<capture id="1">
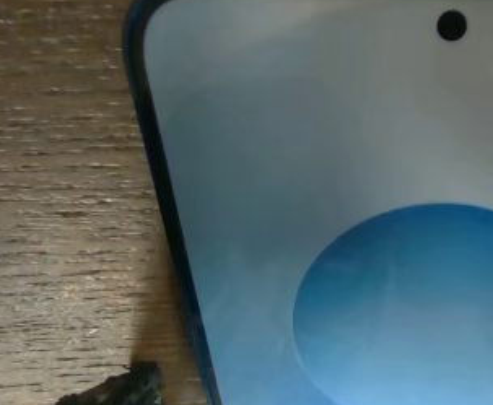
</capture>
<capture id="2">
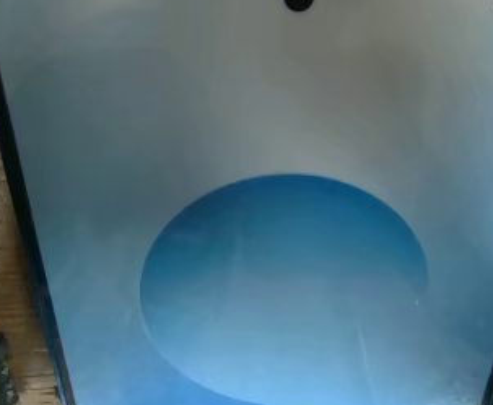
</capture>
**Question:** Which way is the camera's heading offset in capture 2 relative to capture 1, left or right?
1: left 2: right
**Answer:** 2: right

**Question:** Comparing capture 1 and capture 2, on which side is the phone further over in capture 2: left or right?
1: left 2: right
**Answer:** 1: left

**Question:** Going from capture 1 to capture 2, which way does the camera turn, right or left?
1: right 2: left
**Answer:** 1: right

